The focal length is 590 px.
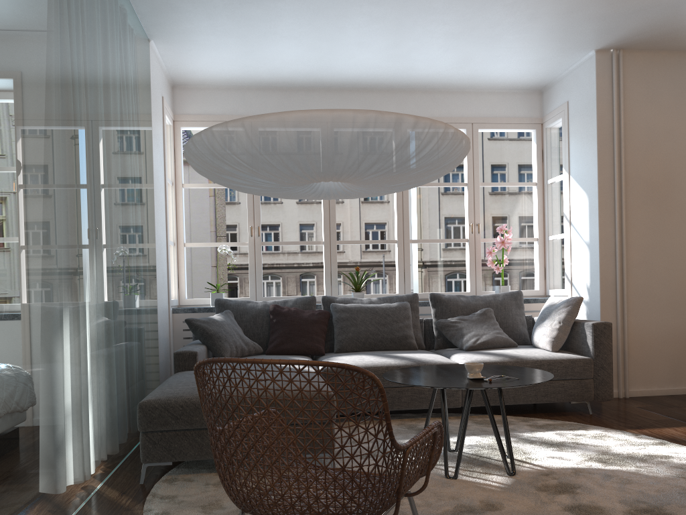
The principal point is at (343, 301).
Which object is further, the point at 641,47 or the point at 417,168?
the point at 641,47

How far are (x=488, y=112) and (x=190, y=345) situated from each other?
140 inches

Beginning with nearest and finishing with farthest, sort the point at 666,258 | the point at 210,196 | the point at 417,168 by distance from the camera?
the point at 417,168 → the point at 666,258 → the point at 210,196

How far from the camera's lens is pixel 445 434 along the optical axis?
9.37 ft

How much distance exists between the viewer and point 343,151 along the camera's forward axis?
253 cm

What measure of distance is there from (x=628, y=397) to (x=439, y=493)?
113 inches

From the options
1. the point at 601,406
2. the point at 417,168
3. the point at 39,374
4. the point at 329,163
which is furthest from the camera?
the point at 601,406

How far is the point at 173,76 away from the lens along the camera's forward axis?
5.06 metres

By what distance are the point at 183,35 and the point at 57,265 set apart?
8.54 feet

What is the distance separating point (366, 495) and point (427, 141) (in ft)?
5.18

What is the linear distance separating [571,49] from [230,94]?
2902 mm

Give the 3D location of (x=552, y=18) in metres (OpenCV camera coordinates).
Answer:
(1.47, -1.99, 4.16)

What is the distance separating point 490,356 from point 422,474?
230cm

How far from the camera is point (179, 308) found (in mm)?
5008

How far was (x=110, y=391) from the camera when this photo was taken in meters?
3.09

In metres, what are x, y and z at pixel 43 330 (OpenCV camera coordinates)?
(-1.12, 0.11, 2.21)

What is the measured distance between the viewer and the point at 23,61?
6.87 ft

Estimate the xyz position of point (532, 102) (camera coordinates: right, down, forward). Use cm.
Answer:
(182, -191, 568)

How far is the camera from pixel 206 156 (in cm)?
274

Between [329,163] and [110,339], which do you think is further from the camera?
[110,339]

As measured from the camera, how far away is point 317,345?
454 cm

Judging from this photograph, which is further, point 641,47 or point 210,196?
point 210,196

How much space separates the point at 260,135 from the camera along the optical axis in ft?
8.12
